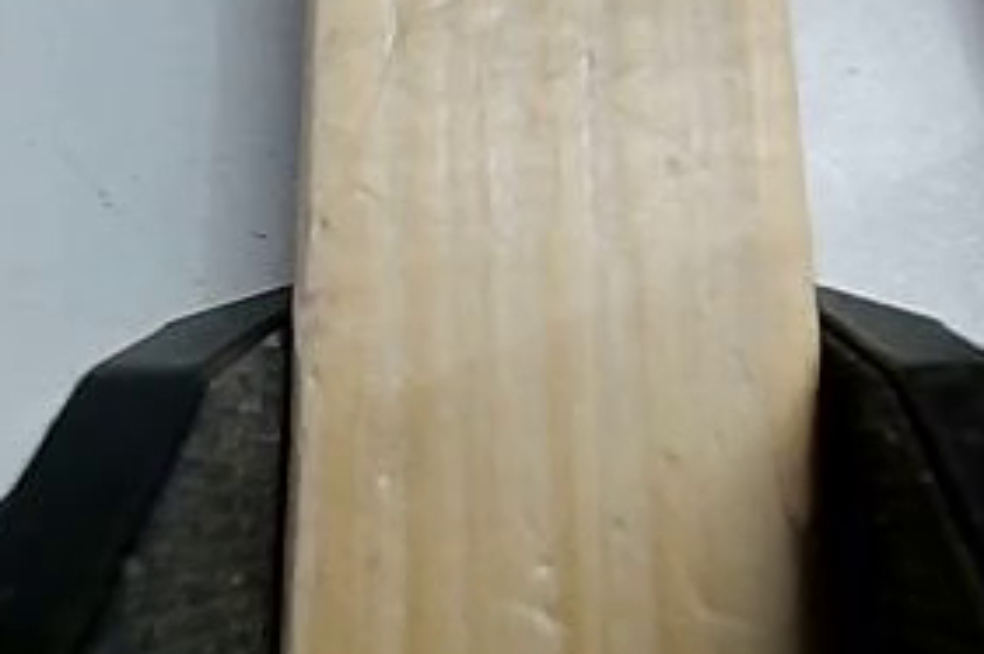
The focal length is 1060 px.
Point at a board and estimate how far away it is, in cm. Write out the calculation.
Location: (555, 316)
Edge pixels: (306, 174), (800, 174)
Apparent span = 800 - 306 = 494 px
Physical span ≈ 3.9 cm
Depth = focal length · physical span / apparent span = 1060 · 3.9 / 494 = 8.4 cm
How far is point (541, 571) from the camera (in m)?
0.075
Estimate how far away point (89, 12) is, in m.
0.114
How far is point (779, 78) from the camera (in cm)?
8.5
